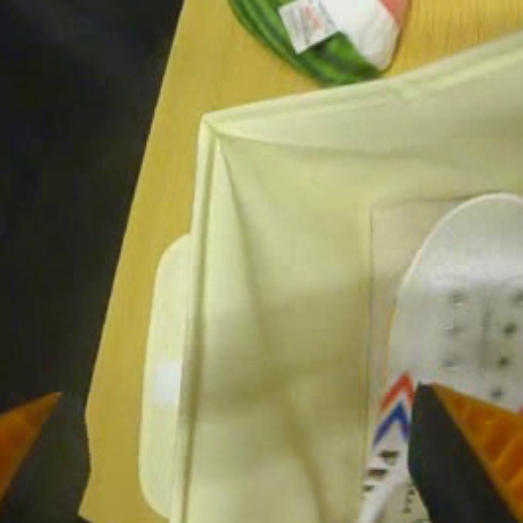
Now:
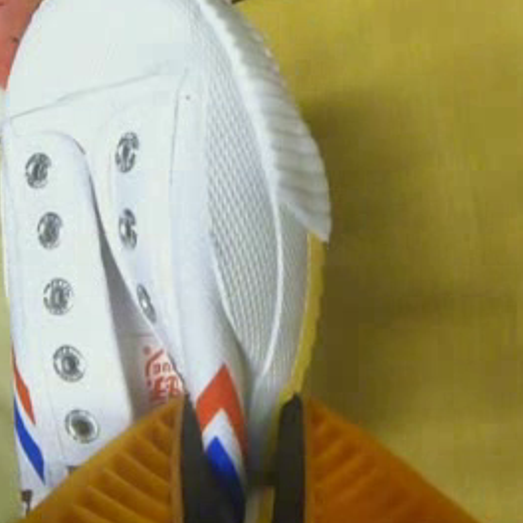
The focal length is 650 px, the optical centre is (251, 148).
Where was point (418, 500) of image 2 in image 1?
on the gripper
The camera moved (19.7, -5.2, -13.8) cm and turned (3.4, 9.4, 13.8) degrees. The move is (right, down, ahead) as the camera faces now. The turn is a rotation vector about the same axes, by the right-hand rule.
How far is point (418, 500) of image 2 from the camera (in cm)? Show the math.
Same point in image 1: it moves with the camera, so can't triangulate
Depth ~ 9.2 cm
